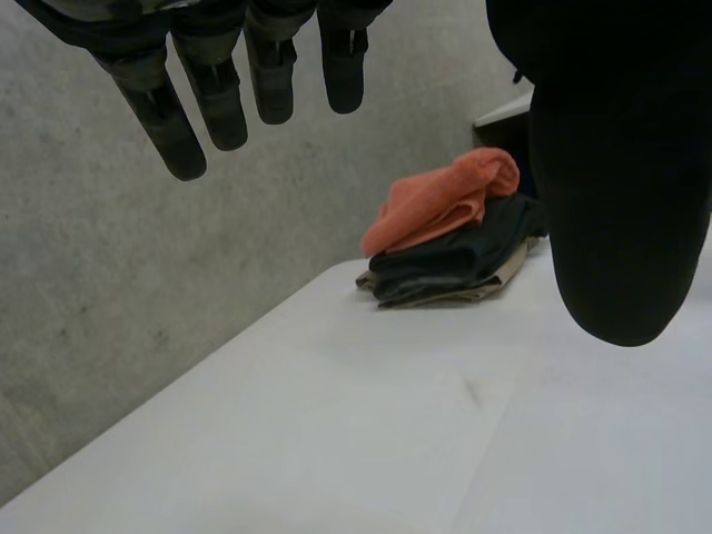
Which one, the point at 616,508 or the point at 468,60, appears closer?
the point at 616,508

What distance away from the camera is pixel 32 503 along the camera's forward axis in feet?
1.679

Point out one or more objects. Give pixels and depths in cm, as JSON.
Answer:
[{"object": "folded dark garment", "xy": [456, 261], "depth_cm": 55.3}, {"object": "orange cloth", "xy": [439, 200], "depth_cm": 55.8}]

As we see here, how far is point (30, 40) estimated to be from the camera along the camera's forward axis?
1.947 ft

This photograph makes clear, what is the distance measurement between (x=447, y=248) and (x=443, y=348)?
0.418ft

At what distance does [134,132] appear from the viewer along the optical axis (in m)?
0.691

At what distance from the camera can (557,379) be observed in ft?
1.270

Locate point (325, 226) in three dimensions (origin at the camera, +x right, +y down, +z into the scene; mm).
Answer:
(-73, -103, 1013)

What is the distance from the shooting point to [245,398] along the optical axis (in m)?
0.560

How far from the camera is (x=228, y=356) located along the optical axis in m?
0.722

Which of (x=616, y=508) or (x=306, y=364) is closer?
(x=616, y=508)

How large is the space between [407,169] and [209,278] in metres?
0.734

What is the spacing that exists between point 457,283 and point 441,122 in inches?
42.03

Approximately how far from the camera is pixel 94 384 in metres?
0.619

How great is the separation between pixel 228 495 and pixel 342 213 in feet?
2.470

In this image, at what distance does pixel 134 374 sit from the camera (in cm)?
66.3

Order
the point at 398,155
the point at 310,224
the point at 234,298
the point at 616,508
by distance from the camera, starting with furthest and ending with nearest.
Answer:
the point at 398,155 > the point at 310,224 > the point at 234,298 > the point at 616,508

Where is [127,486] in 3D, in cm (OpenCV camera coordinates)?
(-24.9, 23.4, 46.9)
